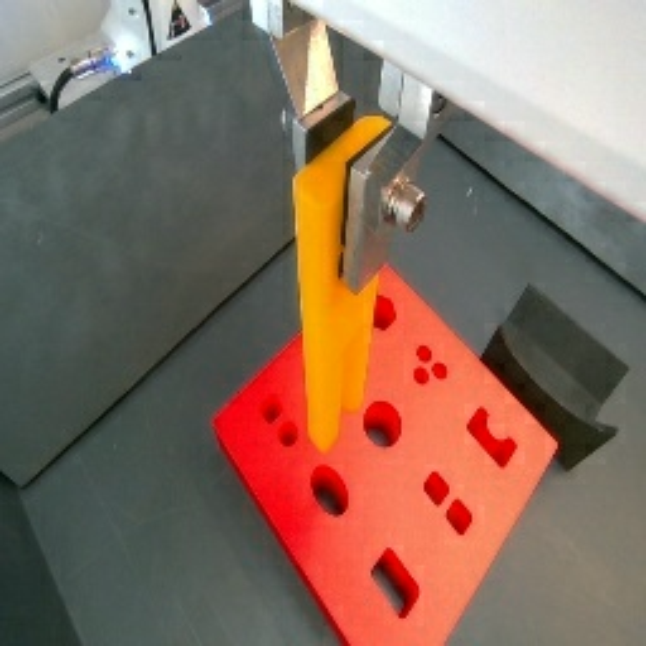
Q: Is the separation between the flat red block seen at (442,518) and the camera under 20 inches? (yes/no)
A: Yes
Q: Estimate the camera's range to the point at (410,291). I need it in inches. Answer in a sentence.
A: Along the camera's viewing axis, the point at (410,291) is 17.0 inches out.
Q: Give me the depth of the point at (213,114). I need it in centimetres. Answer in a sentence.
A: The estimated depth of the point at (213,114) from the camera is 44.3 centimetres.
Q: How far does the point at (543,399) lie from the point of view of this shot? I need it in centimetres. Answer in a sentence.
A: The point at (543,399) lies at roughly 38.3 centimetres from the camera.
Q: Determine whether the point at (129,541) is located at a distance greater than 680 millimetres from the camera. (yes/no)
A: No
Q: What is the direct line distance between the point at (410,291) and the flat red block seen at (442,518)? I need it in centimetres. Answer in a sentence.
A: The distance of the point at (410,291) from the flat red block seen at (442,518) is about 18.0 centimetres.
